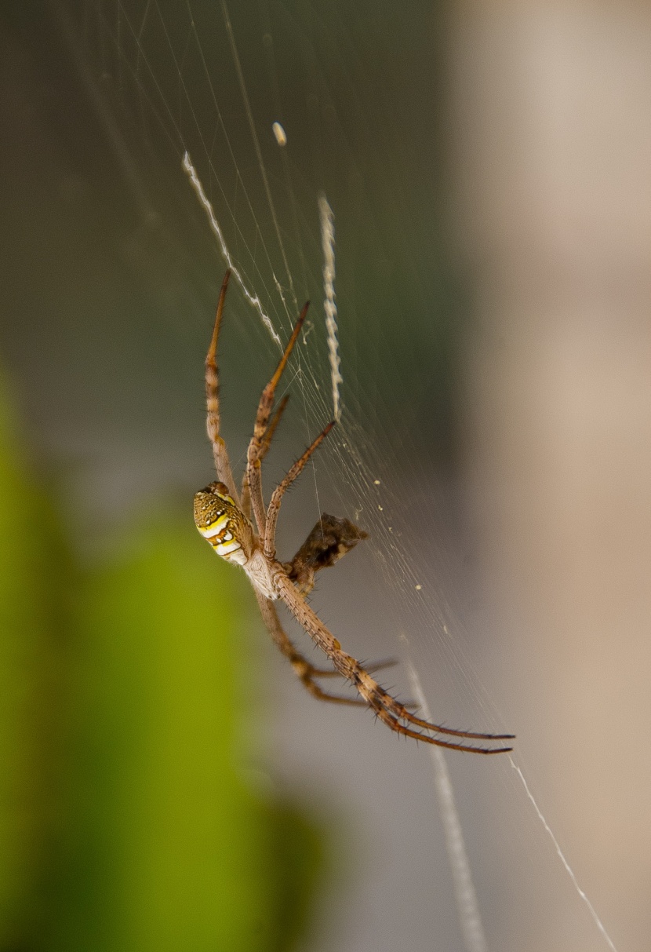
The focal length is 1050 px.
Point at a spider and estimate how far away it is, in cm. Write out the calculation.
Pixel: (308, 559)
Edge pixels: (221, 289), (441, 746)
Size in the image = √((441 - 221)² + (746 - 289)²) = 507 px
Real size ≈ 5.0 cm
Depth = focal length × real size / size in the image = 1050 × 5.0 / 507 = 10.4 cm
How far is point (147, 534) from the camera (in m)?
0.13
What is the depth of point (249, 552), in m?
0.11
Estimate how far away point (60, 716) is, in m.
0.13
